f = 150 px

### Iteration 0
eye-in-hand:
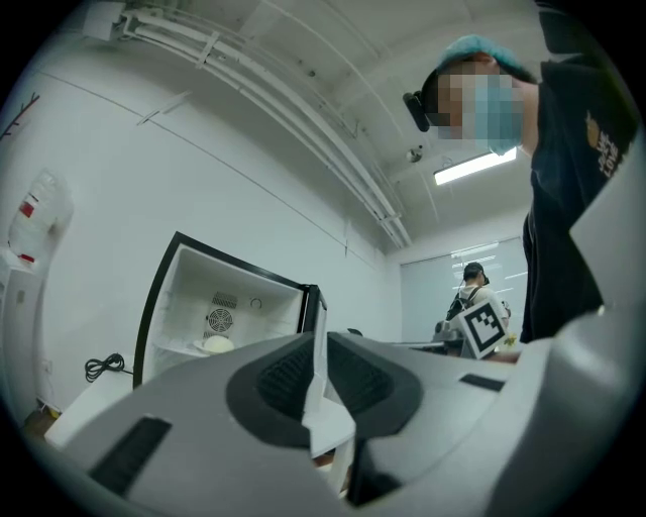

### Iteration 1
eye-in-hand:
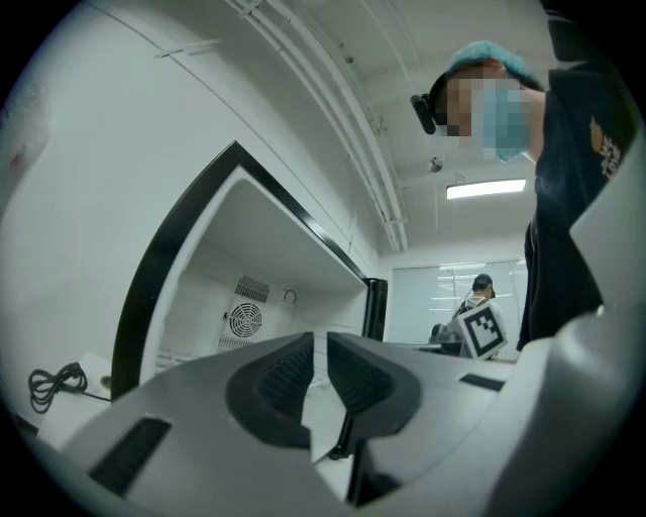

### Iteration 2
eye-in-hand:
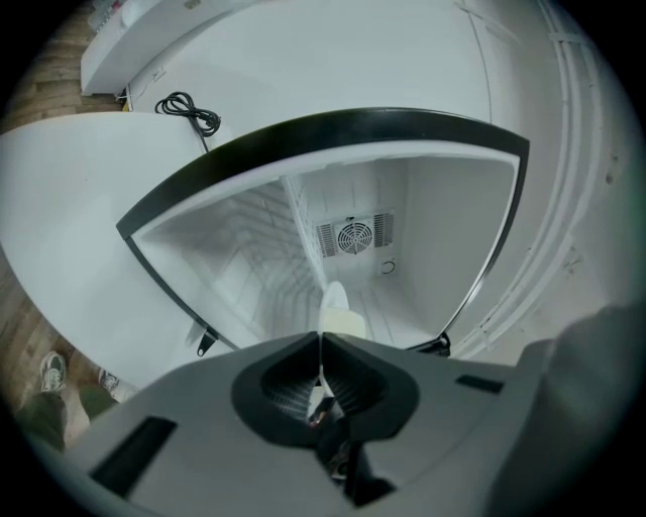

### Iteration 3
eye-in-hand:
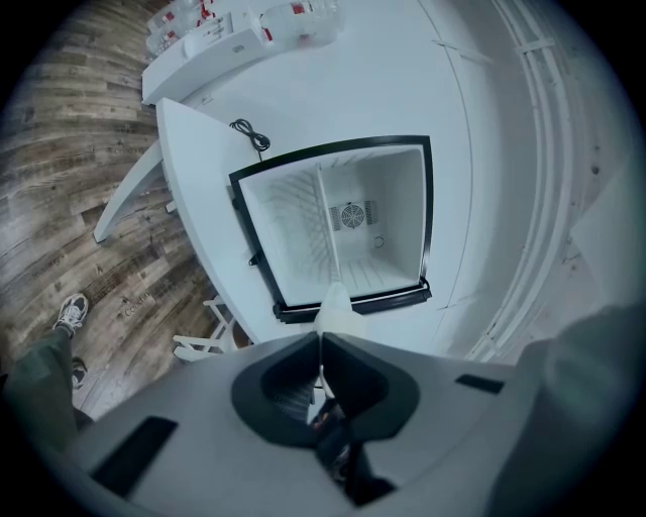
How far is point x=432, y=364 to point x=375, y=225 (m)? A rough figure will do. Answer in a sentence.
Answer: A string stretched from point x=432, y=364 to point x=375, y=225 would measure 0.5 m.
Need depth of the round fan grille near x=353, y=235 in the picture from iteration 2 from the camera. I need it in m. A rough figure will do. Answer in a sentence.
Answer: The range from the camera to the round fan grille near x=353, y=235 in the picture from iteration 2 is 0.3 m.
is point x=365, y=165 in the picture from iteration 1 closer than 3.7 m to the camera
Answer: Yep.
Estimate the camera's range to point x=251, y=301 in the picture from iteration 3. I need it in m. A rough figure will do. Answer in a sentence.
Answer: From the lens, point x=251, y=301 in the picture from iteration 3 is about 0.3 m away.
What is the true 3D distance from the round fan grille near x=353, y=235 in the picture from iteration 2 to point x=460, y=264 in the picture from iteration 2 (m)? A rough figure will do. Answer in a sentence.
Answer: The actual distance between the round fan grille near x=353, y=235 in the picture from iteration 2 and point x=460, y=264 in the picture from iteration 2 is close to 0.2 m.
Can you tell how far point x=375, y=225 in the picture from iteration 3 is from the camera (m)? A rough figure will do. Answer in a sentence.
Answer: Point x=375, y=225 in the picture from iteration 3 is at a depth of 0.5 m.
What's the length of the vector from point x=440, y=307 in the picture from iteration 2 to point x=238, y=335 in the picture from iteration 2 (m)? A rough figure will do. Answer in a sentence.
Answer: The real-world distance between point x=440, y=307 in the picture from iteration 2 and point x=238, y=335 in the picture from iteration 2 is approximately 0.4 m.
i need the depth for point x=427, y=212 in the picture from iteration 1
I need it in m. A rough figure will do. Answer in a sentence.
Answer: From the lens, point x=427, y=212 in the picture from iteration 1 is about 2.8 m away.
